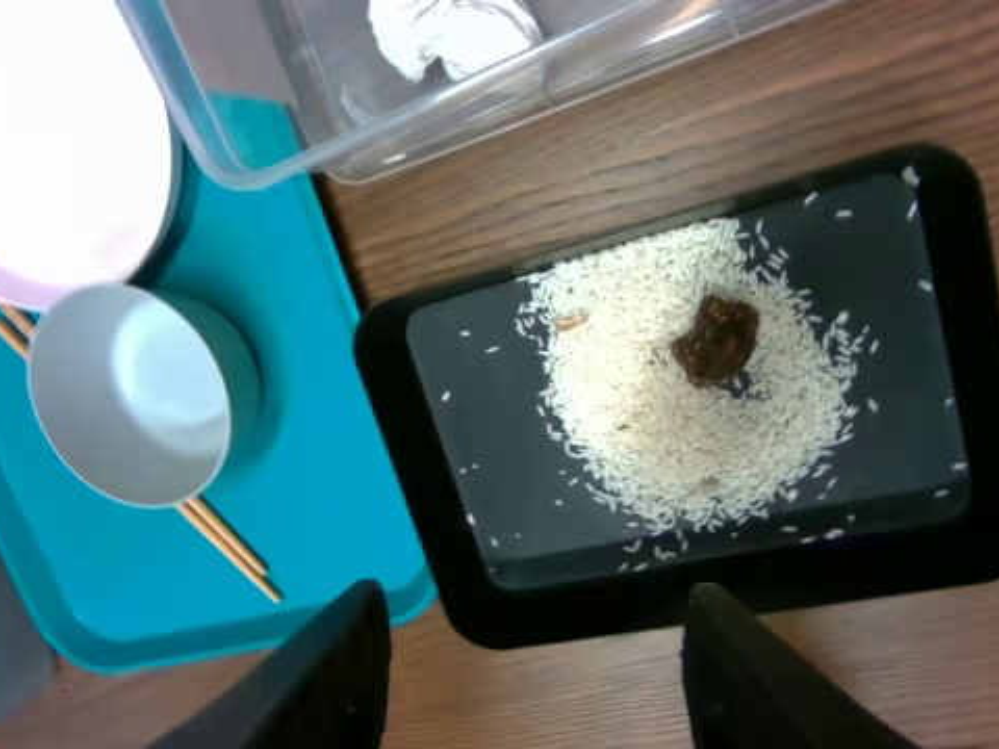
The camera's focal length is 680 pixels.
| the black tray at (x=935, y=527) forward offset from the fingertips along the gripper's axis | 189 millimetres |
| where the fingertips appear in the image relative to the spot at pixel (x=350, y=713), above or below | above |
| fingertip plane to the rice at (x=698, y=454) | 216 millimetres |
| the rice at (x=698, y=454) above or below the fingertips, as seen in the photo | above |
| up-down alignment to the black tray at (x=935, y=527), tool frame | 128 millimetres down |
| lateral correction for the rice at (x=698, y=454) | right |
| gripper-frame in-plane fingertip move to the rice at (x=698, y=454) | 80 millimetres right, then 105 millimetres down |
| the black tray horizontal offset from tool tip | 190 millimetres right |
